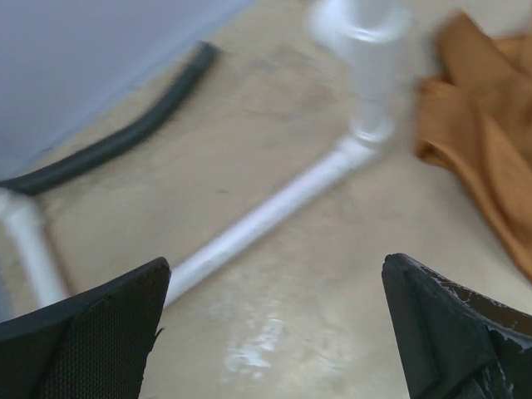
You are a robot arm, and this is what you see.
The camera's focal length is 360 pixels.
[request] How far must the fingertips go to be at the white pipe seen at (274,213)?
a: 29.7 cm
b: 19.1 cm
c: 12.2 cm
d: 7.9 cm
[reply] b
